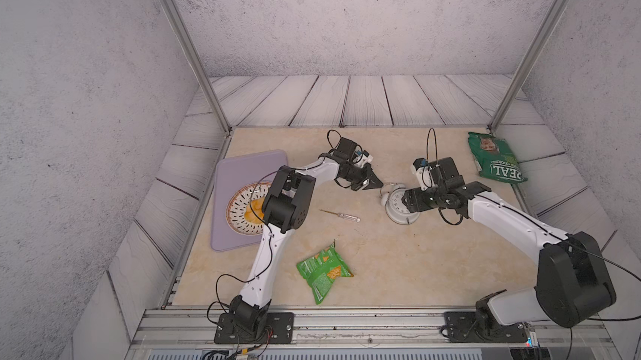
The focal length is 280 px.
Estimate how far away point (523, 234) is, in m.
0.494
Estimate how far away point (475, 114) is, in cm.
122.7
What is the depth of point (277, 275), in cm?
84.7
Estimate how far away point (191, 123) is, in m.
1.002
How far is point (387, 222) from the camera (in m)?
0.952
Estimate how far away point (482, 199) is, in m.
0.583
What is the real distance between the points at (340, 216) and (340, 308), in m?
0.273
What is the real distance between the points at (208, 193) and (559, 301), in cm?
103.3
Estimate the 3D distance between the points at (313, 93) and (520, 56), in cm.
77.3
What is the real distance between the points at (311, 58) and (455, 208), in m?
0.711
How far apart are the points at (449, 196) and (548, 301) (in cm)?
25.5
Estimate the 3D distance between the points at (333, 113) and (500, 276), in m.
0.828
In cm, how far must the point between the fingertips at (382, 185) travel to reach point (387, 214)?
10.3
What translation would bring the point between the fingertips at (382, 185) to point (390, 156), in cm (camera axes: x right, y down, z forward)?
4.6, -10.0, 12.0
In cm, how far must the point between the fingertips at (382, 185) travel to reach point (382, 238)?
18.1
